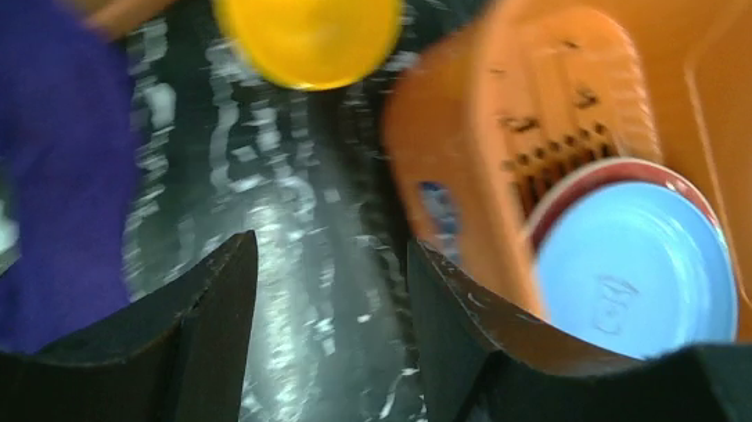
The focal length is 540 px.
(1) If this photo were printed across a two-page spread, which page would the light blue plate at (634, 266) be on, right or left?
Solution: right
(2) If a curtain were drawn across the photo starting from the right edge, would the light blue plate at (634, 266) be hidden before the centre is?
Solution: yes
